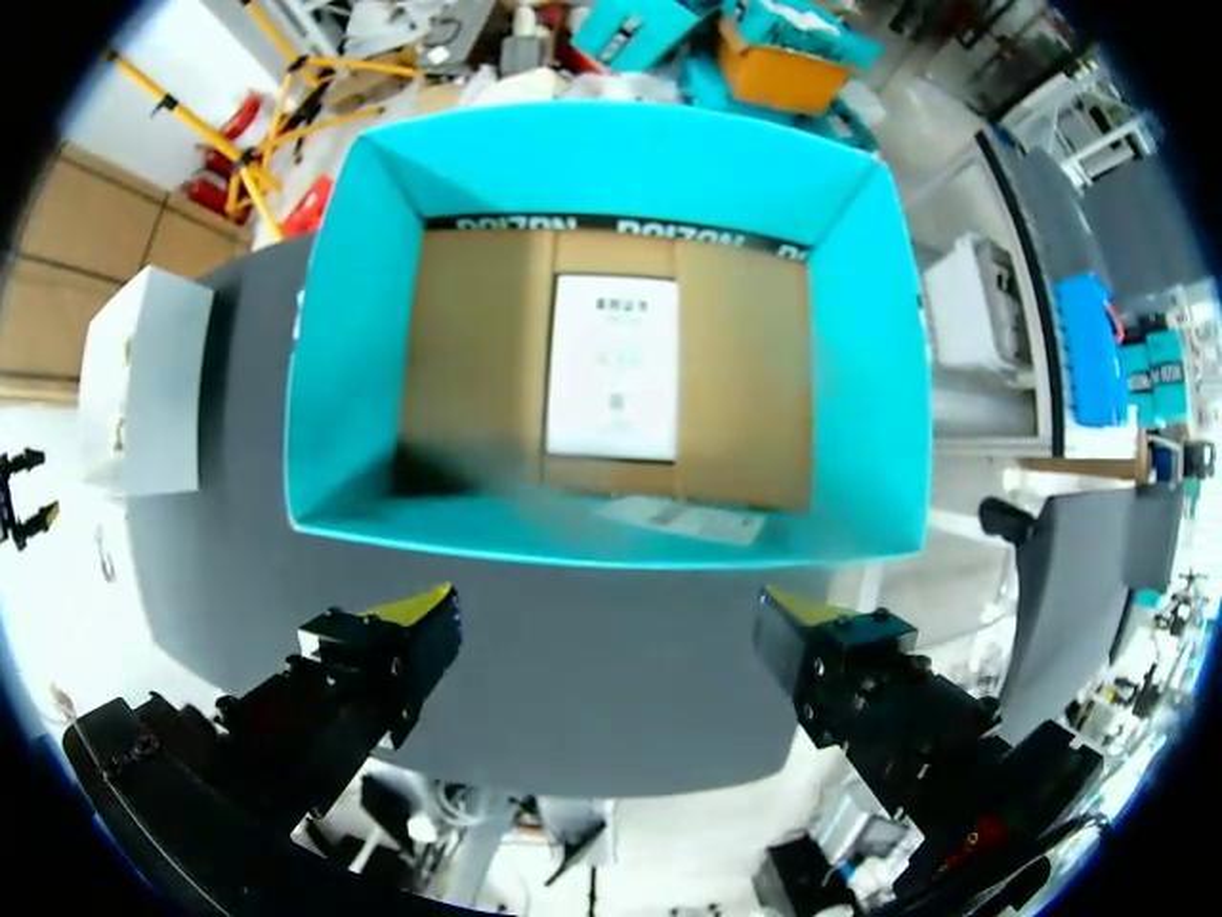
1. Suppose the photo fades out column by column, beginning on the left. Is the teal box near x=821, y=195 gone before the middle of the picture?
no
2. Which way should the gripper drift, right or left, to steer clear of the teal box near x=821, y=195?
left
